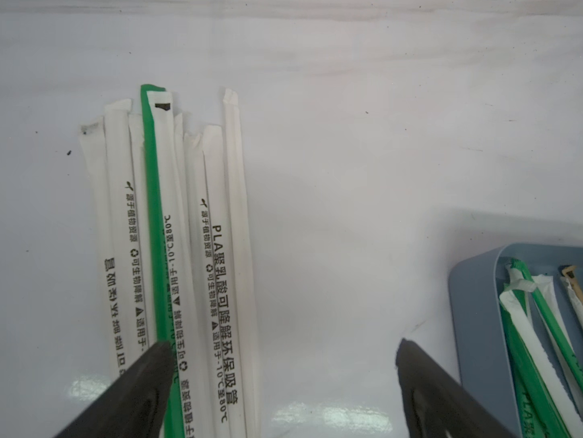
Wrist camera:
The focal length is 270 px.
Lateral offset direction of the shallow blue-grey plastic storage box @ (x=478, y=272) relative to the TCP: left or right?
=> The shallow blue-grey plastic storage box @ (x=478, y=272)? right.
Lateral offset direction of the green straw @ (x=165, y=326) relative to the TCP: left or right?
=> The green straw @ (x=165, y=326)? left.
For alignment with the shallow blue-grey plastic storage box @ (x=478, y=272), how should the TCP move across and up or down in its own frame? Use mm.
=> Shift 121 mm right and 23 mm down.
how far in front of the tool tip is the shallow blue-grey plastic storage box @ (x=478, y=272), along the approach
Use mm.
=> 71 mm more.
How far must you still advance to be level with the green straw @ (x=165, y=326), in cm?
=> 4.0 cm.
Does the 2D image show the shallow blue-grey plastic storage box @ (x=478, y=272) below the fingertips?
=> No.
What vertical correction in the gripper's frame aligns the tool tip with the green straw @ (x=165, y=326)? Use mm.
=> Go 31 mm down.
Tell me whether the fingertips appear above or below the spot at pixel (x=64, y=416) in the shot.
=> The fingertips appear above the spot at pixel (x=64, y=416) in the shot.
